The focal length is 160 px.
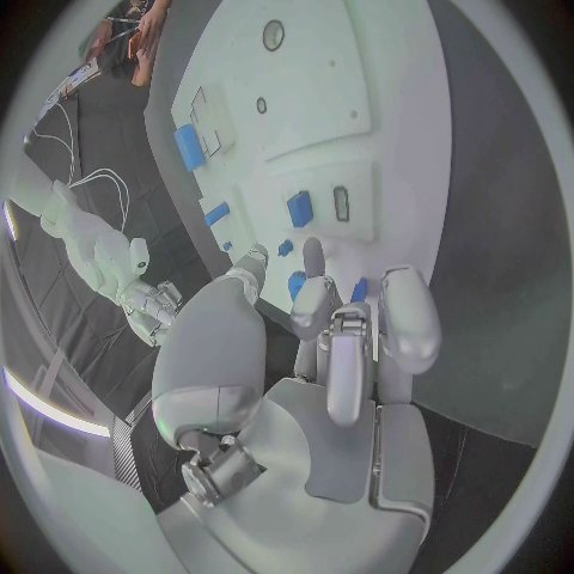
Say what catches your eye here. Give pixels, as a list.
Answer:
- board (396, 121)

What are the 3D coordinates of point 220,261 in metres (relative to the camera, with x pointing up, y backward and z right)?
(0.066, -0.474, -0.210)

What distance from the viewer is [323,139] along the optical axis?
97 millimetres

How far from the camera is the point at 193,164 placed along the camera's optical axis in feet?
0.664

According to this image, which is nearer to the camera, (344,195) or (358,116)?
(358,116)

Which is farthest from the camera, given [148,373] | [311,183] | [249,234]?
[148,373]

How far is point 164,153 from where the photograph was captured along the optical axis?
331mm

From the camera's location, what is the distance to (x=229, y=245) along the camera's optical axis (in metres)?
0.293

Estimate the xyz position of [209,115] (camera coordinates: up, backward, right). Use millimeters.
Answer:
(159, -135, -91)

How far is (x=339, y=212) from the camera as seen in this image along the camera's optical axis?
0.126 meters

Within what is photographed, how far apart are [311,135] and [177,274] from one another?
117.0 cm

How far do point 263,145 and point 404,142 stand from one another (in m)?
0.119

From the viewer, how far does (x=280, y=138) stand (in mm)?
117

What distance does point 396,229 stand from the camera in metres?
0.105

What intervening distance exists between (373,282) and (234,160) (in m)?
0.200

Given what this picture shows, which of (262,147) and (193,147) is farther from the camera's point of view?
(193,147)

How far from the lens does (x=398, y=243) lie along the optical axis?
11.0cm
